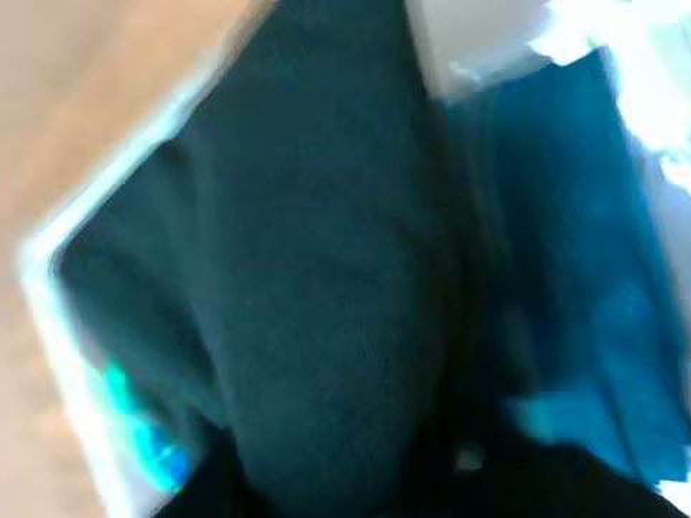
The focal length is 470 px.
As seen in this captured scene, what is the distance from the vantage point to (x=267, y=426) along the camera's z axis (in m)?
0.07

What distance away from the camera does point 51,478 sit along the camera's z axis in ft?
2.77

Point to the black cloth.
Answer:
(310,274)

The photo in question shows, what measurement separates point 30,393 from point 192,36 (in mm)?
775

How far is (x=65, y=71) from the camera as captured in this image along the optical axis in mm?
499

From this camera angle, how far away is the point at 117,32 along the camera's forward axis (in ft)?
1.46

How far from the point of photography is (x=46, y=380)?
75.6cm

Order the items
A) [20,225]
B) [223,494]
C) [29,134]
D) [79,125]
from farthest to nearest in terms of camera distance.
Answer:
[20,225]
[29,134]
[79,125]
[223,494]

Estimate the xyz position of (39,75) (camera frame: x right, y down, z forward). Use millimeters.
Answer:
(-345, -207, 493)

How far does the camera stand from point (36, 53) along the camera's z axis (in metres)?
0.46

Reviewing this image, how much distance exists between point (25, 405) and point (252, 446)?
39.60 inches

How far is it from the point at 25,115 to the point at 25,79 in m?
0.08

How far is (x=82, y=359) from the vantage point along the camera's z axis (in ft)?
1.04

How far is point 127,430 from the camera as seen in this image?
0.32 meters

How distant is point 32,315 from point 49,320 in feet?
1.70

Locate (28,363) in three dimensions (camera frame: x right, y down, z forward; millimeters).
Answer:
(-580, 191, 802)

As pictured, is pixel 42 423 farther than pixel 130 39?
Yes

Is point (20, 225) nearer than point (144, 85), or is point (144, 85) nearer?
point (144, 85)
